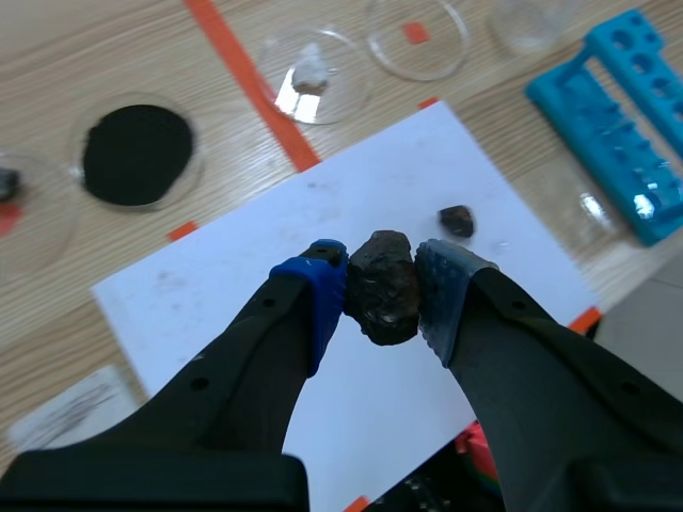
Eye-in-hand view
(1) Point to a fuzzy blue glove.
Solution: not visible
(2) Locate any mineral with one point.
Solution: (382, 285)
